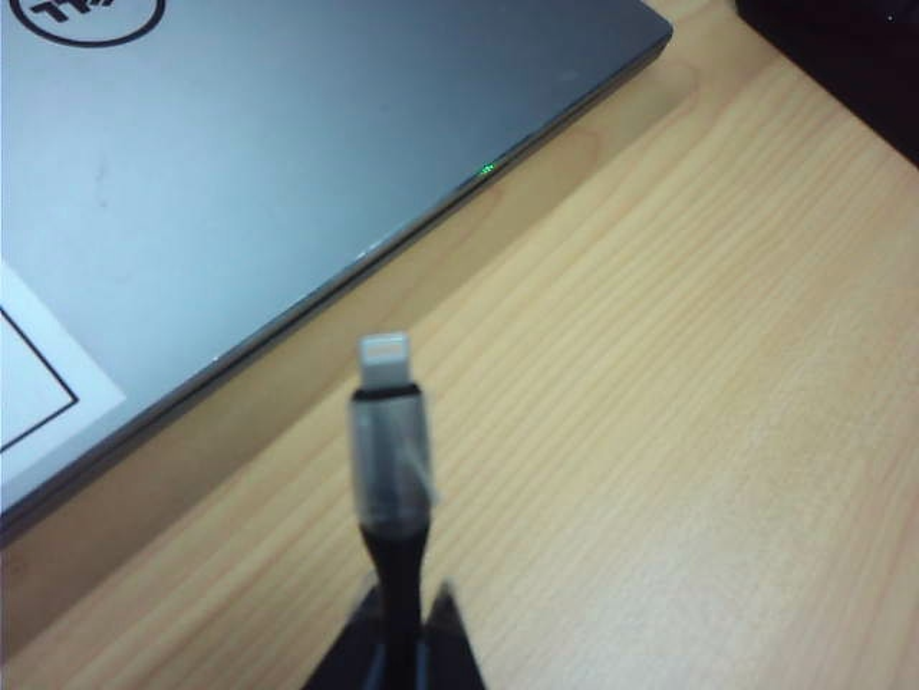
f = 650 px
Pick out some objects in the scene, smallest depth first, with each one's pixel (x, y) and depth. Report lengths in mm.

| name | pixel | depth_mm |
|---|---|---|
| gray Dell laptop | [184, 184] | 168 |
| black object | [865, 52] | 273 |

